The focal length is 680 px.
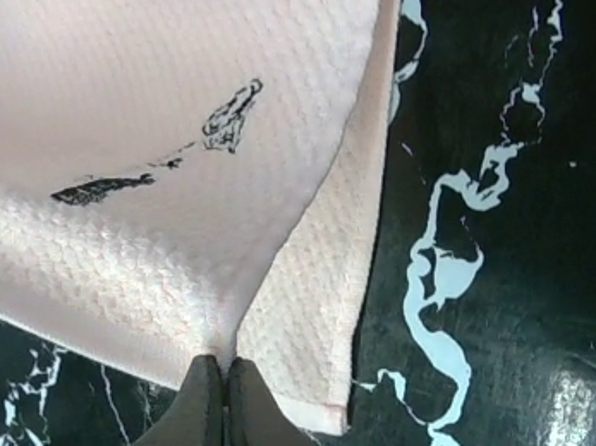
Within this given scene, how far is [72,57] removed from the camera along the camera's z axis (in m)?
0.260

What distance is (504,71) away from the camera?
0.210 metres

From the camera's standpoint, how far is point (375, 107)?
226mm

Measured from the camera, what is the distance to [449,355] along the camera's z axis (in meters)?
0.229

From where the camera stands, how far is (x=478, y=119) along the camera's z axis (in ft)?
0.703

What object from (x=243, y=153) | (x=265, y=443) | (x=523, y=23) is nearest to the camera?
(x=265, y=443)

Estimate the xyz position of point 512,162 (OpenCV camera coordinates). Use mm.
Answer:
(64, -18, 212)

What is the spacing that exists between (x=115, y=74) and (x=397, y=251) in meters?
0.123

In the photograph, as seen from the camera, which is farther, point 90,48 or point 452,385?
point 90,48

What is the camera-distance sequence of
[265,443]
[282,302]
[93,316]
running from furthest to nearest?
[282,302] > [93,316] > [265,443]

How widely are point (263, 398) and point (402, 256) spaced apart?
0.125 m

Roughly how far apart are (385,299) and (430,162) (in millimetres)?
49

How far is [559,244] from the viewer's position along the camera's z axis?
0.210 m

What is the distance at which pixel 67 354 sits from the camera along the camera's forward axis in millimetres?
302

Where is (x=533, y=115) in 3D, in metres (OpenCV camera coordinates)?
(0.069, -0.031, 0.208)

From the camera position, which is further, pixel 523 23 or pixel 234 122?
pixel 234 122

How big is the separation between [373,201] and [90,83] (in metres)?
0.118

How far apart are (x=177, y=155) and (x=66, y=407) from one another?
5.92 inches

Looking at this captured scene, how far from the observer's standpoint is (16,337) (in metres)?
0.315

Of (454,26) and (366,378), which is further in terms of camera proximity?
(366,378)

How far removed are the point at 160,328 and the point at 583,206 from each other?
0.128m

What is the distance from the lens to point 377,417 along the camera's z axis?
0.797 feet

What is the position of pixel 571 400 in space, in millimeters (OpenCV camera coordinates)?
(86, 56, 215)
